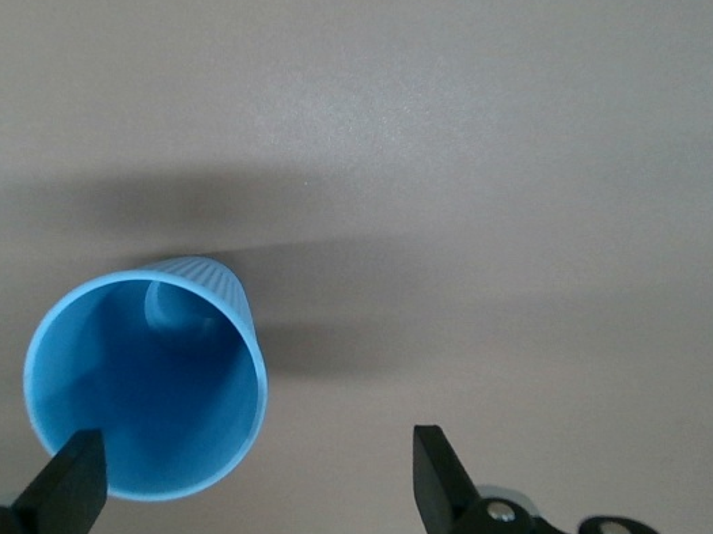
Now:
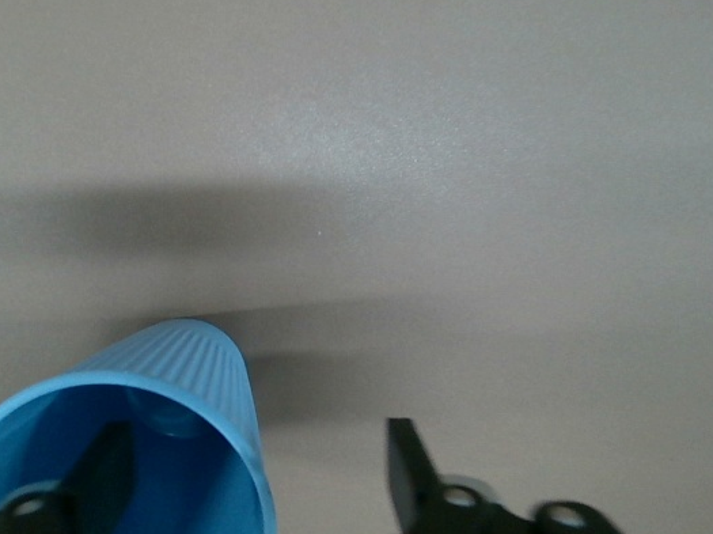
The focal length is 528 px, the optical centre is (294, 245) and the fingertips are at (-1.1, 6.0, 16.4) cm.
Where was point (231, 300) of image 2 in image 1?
[235, 242]
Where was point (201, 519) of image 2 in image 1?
[214, 404]
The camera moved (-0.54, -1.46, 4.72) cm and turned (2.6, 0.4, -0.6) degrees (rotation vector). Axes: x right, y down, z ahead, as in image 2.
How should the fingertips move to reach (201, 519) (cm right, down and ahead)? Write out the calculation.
Same point in image 1: (214, 404)
Lens distortion: small
Without the rotation = (214, 404) rotated by (-2.6, -0.4, 0.6) degrees = (207, 430)
Disparity in y = 430 − 519 = -89 px
Pixels from centre = 430 − 245 = 185 px
Depth = (focal length × move down − pixels from centre × move ahead) ÷ disparity = (528 × (-1.46) − 185 × 4.72) ÷ (-89) = (-770.88 − 873.2) ÷ (-89) = -1644.08 ÷ (-89) = 18.5 cm
Right of the camera ≈ -3.3 cm
Down from the camera ≈ 9.8 cm
Offset = (right, down, depth) − fingertips = (-3.3, 9.8, 18.5) − (-1.1, 6.0, 16.4) = (-2.2, 3.8, 2.1) cm
Between the fingers? no
